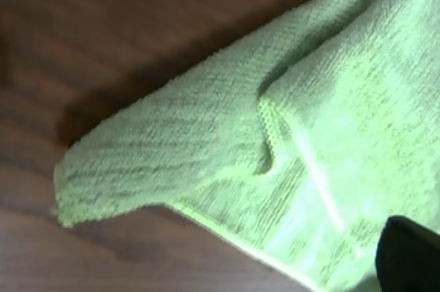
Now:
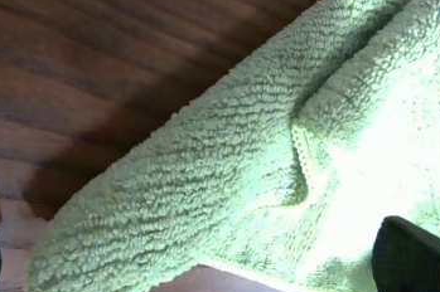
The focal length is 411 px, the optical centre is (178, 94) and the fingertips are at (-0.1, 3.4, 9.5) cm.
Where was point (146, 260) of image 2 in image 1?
[142, 175]
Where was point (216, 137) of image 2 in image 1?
[199, 93]
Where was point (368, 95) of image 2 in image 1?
[318, 77]
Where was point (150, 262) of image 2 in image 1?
[145, 177]
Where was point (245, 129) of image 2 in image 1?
[221, 90]
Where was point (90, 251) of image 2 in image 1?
[103, 158]
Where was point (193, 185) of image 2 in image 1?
[181, 124]
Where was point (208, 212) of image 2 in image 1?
[191, 148]
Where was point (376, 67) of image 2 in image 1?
[324, 58]
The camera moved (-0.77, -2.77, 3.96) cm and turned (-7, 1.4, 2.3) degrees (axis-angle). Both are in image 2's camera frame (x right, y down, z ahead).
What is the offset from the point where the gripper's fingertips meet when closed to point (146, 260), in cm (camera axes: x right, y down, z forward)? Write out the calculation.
Match in image 1: (142, 175)
Lens distortion: small
With the camera's turn undone = (142, 175) rotated by (7, -1.4, -2.3) degrees = (135, 126)
Shift in y = 126 − 260 = -134 px
Pixels from centre = 126 − 94 = 32 px
Depth = (focal length × move down − pixels from centre × move ahead) / shift = (411 × (-2.77) − 32 × 3.96) / (-134) = (-1138.47 − 126.72) / (-134) = -1265.19 / (-134) = 9.4 cm
Right of the camera = (x − centre x) × depth / focal length = (146 − 178) × 9.4 / 411 = -0.7 cm
Down from the camera = (y − centre y) × depth / focal length = (260 − 94) × 9.4 / 411 = 3.8 cm
Offset = (right, down, depth) − fingertips = (-0.7, 3.8, 9.4) − (-0.1, 3.4, 9.5) = (-0.6, 0.4, -0.1) cm
Between the fingers? yes
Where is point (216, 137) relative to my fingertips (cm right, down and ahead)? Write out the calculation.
Match in image 1: (199, 93)
Lens distortion: small
With the camera's turn undone = (199, 93) rotated by (7, -1.4, -2.3) degrees = (188, 42)
Shift in y = 42 − 137 = -95 px
Pixels from centre = 42 − 94 = -52 px
Depth = (focal length × move down − pixels from centre × move ahead) / shift = (411 × (-2.77) − (-52) × 3.96) / (-95) = (-1138.47 − (-205.92)) / (-95) = -932.55 / (-95) = 9.8 cm
Right of the camera = (x − centre x) × depth / focal length = (216 − 178) × 9.8 / 411 = 0.9 cm
Down from the camera = (y − centre y) × depth / focal length = (137 − 94) × 9.8 / 411 = 1.0 cm
Offset = (right, down, depth) − fingertips = (0.9, 1.0, 9.8) − (-0.1, 3.4, 9.5) = (1.0, -2.4, 0.3) cm
Between the fingers? no
